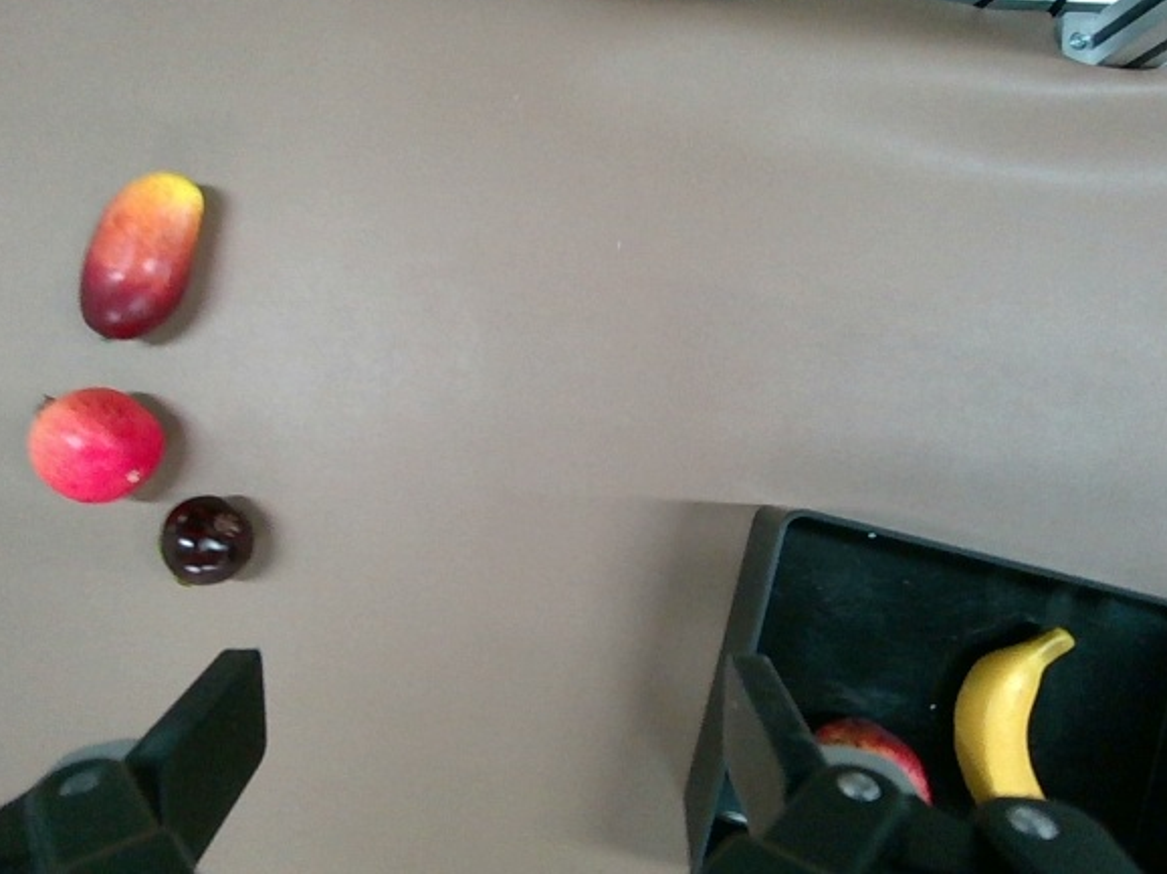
the way the banana has to move sideways to be horizontally centred in the shot: left.
With respect to the banana, the red apple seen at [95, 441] is positioned to the left in the frame.
The banana is the target; the vertical direction the red apple needs to travel in the image is down.
